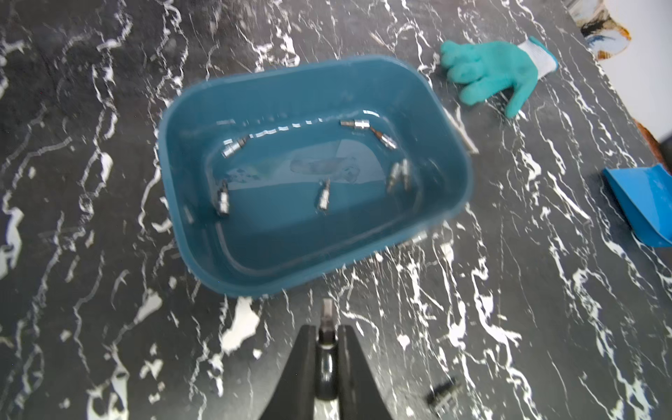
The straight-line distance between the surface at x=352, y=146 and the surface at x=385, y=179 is 5.1 centimetres.
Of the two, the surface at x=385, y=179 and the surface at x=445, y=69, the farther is the surface at x=445, y=69.
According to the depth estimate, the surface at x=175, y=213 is 15.4 centimetres from the camera.
